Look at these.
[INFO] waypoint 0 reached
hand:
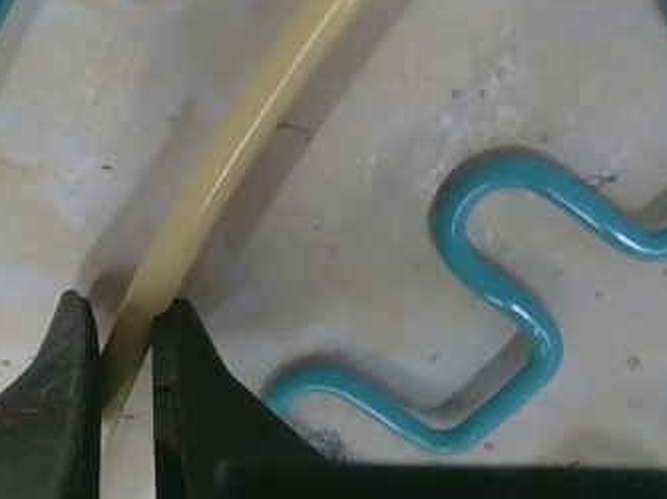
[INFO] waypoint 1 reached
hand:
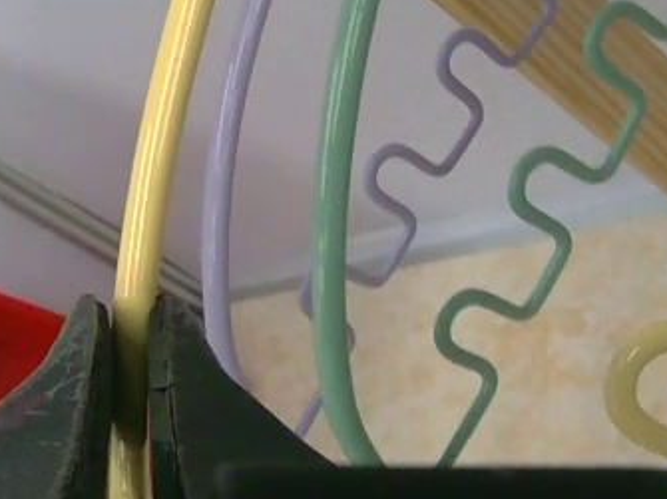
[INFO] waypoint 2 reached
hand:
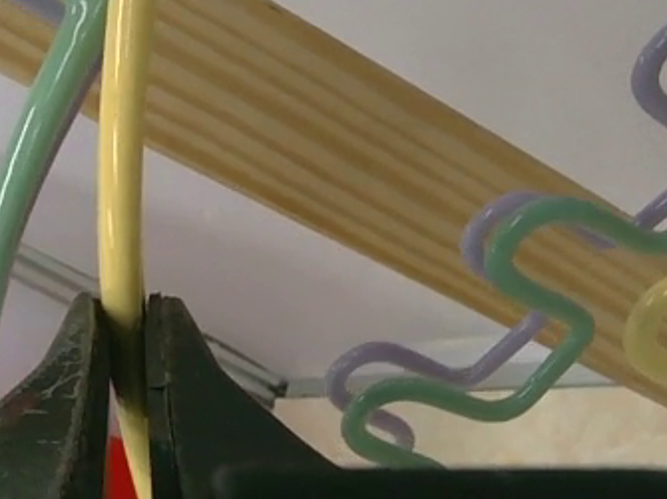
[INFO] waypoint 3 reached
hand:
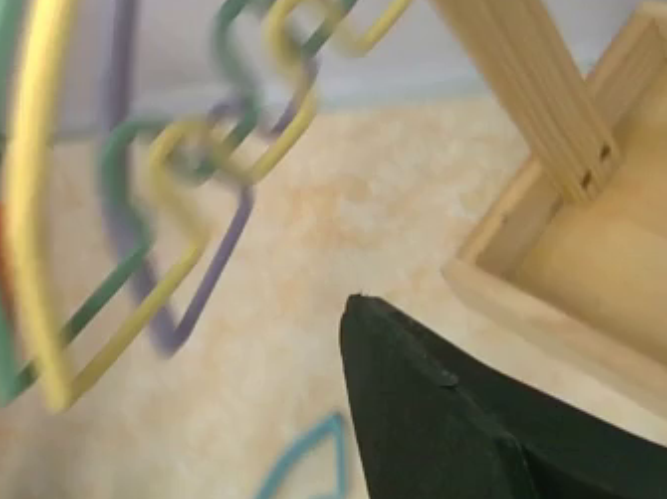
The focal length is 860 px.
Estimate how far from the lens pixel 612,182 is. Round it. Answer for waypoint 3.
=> The range from the camera to pixel 612,182 is 0.63 m.
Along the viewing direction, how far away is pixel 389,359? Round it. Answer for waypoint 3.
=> The camera is separated from pixel 389,359 by 0.13 m.
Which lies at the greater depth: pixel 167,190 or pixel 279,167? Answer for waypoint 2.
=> Comparing pixel 279,167 and pixel 167,190, the more distant object is pixel 167,190.
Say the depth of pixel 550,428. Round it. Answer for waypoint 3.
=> The distance between the lens and pixel 550,428 is 0.09 m.
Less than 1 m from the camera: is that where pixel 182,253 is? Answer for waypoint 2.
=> Yes
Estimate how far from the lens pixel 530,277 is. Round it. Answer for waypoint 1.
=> Relative to the camera, pixel 530,277 sits at a depth of 0.77 m.
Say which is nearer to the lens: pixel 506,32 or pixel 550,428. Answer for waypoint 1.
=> Measured from the camera, the closer of pixel 506,32 and pixel 550,428 is pixel 506,32.
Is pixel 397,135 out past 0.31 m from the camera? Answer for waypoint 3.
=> Yes
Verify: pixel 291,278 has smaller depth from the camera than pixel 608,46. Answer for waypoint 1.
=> No
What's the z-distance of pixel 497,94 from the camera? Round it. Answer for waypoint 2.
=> The camera is separated from pixel 497,94 by 0.46 m.
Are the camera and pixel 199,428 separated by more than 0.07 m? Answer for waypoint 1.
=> Yes
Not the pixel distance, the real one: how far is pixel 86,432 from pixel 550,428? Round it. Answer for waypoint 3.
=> The actual distance between pixel 86,432 and pixel 550,428 is close to 0.70 m.
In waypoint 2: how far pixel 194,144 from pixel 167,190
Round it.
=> A straight line from pixel 194,144 to pixel 167,190 would be 0.45 m long.
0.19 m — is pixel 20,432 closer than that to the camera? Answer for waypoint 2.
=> Yes
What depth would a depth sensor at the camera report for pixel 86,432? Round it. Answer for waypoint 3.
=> The distance from the camera to pixel 86,432 is 0.74 m.
